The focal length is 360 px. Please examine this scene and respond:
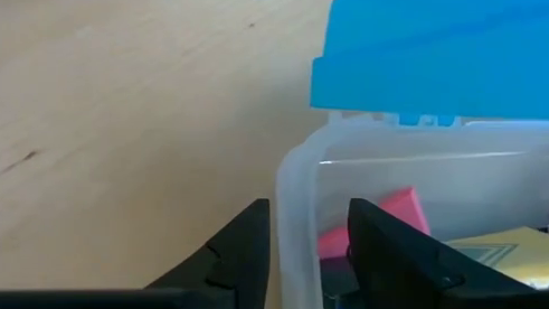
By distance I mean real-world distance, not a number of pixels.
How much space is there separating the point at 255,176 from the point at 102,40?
0.065m

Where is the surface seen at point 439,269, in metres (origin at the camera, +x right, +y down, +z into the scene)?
(0.029, 0.020, 0.064)

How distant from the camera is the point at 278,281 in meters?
0.126

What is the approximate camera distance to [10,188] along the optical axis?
10.2 cm

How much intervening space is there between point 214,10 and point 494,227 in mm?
141

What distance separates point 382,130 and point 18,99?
0.121 metres

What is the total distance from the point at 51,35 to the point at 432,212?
5.74 inches

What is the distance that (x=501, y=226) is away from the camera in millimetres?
152

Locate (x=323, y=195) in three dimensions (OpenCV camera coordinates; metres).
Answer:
(0.018, 0.015, 0.130)

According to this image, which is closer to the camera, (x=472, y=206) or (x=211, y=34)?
(x=211, y=34)

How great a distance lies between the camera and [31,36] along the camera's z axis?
10.5cm

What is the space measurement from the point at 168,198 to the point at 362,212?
0.061 metres

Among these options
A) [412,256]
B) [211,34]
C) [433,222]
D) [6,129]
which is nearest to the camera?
[412,256]

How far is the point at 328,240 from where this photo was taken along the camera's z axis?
0.124 meters

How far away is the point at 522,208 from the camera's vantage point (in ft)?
0.514

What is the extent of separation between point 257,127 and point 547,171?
0.135 m

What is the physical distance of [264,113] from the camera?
12.8 centimetres

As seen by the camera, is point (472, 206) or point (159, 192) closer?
point (159, 192)

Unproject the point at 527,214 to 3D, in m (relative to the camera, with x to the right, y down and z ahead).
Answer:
(0.111, 0.026, 0.157)

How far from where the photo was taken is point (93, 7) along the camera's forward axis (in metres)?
0.110

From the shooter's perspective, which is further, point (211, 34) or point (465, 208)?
point (465, 208)

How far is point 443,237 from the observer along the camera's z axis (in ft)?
0.470

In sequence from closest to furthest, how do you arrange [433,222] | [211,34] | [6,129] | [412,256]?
1. [412,256]
2. [6,129]
3. [211,34]
4. [433,222]
